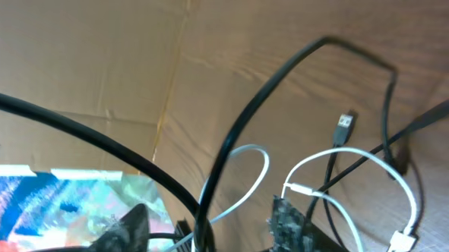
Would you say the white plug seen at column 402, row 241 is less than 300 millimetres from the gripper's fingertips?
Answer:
yes
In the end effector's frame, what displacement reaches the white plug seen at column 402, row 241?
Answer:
right: 181 millimetres, down: 110 millimetres and forward: 93 millimetres
